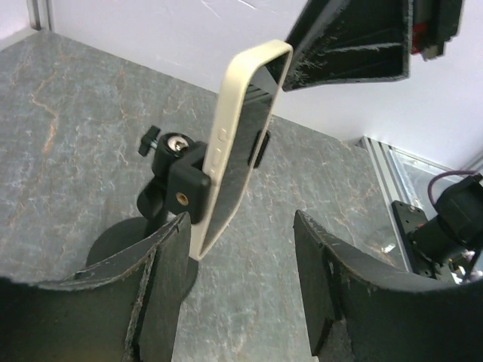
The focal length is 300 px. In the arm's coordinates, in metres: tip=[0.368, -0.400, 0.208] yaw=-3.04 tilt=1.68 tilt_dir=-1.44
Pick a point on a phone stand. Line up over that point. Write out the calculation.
Phone stand: pixel (178, 188)
Going straight down, the gripper lands at: (184, 343)
Offset right in the image: about -0.034 m
Offset up in the image: about 0.023 m
Image right, in the arm's axes = (cos(yaw), sin(yaw)) = (cos(-3.04), sin(-3.04)) = (-0.995, -0.101)
Image up, in the arm's axes = (-sin(yaw), cos(yaw)) = (0.101, -0.995)
Move = offset right * image right + offset up * image up = -0.034 * (-0.995, -0.101) + 0.023 * (0.101, -0.995) = (0.036, -0.019) m
New position = tip + move = (0.368, -0.400) + (0.036, -0.019) = (0.404, -0.419) m
Length of the move = sqrt(0.036^2 + (-0.019)^2) = 0.041 m
Lined up before moving (within 0.02 m)? 0.041 >= 0.02, so no
